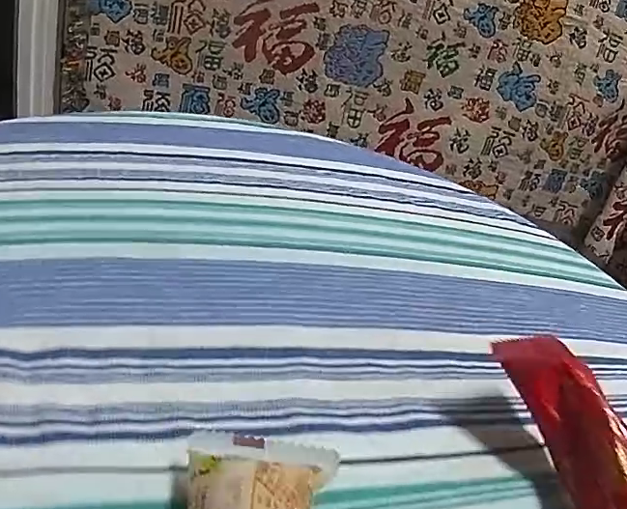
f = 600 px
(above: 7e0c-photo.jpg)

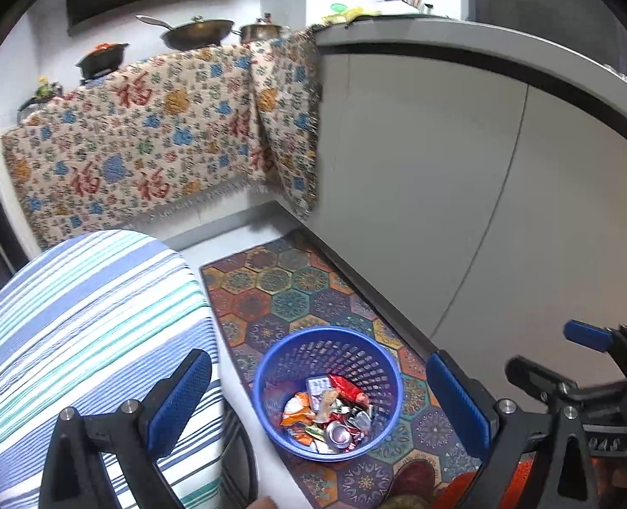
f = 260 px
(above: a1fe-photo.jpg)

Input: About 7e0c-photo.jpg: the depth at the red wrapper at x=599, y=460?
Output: 201 mm
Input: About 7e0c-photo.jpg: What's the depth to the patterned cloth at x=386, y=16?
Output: 825 mm
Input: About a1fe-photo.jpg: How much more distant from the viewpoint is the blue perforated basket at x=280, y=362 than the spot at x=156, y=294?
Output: 197 mm
